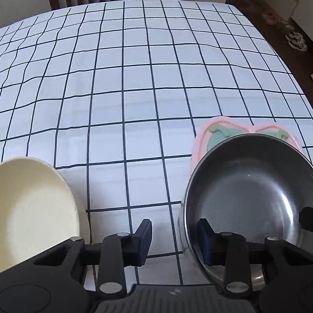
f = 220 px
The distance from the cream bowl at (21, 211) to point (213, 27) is 408 millimeters.
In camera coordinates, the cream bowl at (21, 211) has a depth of 185 millimeters.
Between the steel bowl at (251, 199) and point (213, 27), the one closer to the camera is the steel bowl at (251, 199).
